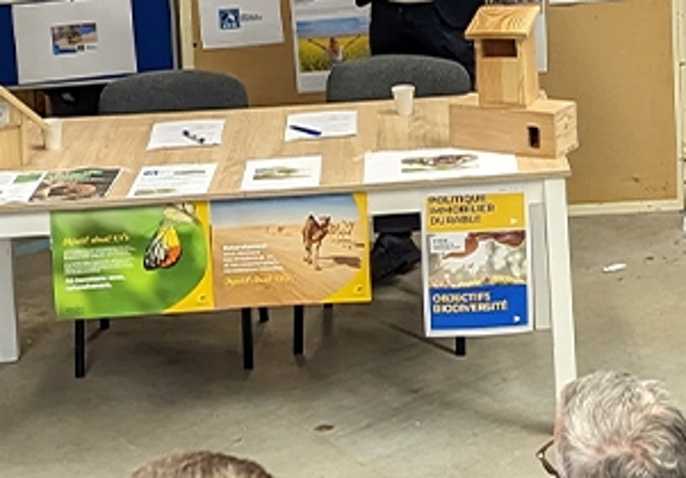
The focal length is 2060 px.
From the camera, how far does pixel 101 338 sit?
6940 mm

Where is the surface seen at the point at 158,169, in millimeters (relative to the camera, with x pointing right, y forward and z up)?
(-524, 5884, 197)

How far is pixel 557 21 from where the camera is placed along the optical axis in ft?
26.0

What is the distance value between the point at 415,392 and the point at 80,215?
1269 millimetres

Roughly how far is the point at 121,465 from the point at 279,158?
982 millimetres

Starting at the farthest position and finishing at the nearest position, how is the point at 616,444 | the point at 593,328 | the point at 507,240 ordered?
the point at 593,328 > the point at 507,240 > the point at 616,444

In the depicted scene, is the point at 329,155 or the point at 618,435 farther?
the point at 329,155

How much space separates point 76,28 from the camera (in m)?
7.93

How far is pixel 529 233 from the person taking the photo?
18.6 ft

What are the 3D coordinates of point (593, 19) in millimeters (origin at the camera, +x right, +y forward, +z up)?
(969, 7922, 851)

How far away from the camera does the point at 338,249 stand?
5556mm

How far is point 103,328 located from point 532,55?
1967 mm

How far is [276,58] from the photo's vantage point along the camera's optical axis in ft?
26.3

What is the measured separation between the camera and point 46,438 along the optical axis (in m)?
6.06

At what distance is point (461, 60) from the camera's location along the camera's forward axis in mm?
7376

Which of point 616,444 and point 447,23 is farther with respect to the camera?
point 447,23

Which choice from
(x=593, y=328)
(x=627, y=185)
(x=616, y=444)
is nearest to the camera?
(x=616, y=444)

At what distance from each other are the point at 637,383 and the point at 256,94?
5167mm

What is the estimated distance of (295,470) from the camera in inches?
224

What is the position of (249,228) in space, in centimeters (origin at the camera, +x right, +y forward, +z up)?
(-25, 554, 3)

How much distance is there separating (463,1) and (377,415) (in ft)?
6.10

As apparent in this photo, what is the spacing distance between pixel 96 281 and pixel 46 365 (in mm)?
1200

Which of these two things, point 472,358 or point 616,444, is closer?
point 616,444
